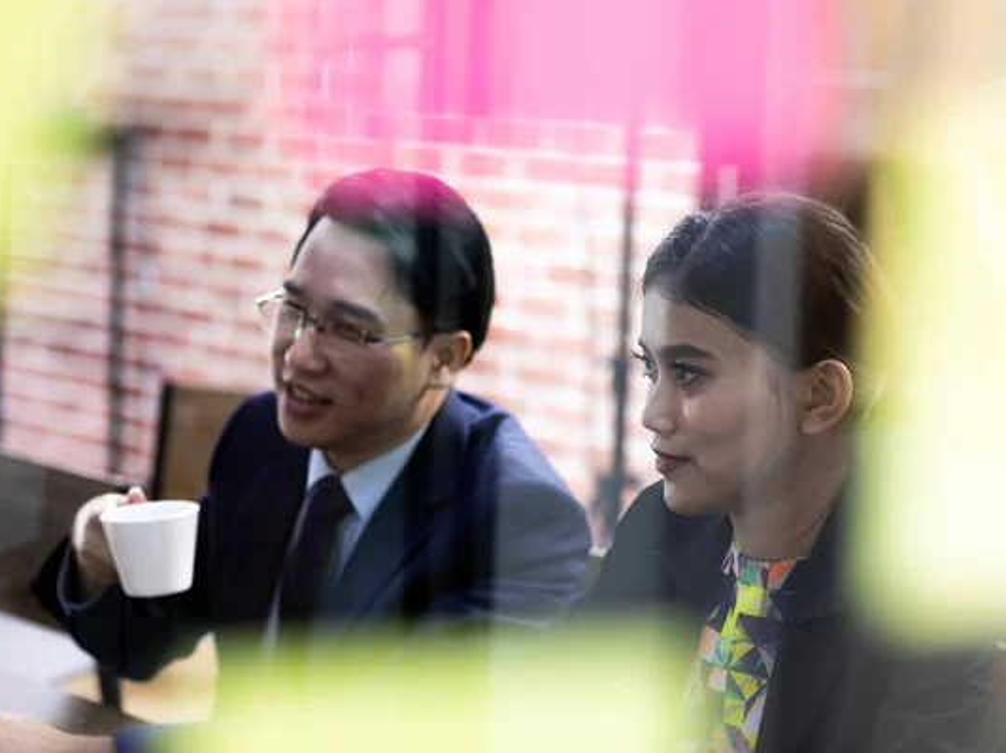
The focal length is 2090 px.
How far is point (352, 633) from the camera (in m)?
1.721
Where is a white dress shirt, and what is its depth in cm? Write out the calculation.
Position in the image: (359, 499)
Endpoints: (265, 644), (421, 429)
Size in the image = √((421 − 265)² + (644 − 429)²) = 266 px
True size ≈ 22.0 cm
Distance from the camera = focal length × true size / size in the image = 2090 × 22.0 / 266 = 172.9 cm
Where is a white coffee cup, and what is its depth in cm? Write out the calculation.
Position in the image: (153, 546)
Endpoints: (146, 504), (163, 595)
Size in the image = √((163 − 146)² + (595 − 504)²) = 93 px
True size ≈ 7.0 cm
Distance from the camera = focal length × true size / size in the image = 2090 × 7.0 / 93 = 157.3 cm
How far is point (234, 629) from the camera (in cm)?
178.0
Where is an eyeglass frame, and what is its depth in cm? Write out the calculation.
Position in the image: (323, 325)
Endpoints: (255, 304), (431, 334)
Size in the image = √((431 − 255)² + (334 − 304)²) = 179 px
True size ≈ 14.3 cm
Distance from the camera = focal length × true size / size in the image = 2090 × 14.3 / 179 = 167.0 cm
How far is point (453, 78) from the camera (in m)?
2.045
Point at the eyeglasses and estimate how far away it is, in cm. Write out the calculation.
Position in the image: (299, 319)
Endpoints: (255, 304), (425, 334)
Size in the image = √((425 − 255)² + (334 − 304)²) = 173 px
True size ≈ 14.0 cm
Distance from the camera = focal length × true size / size in the image = 2090 × 14.0 / 173 = 169.1 cm
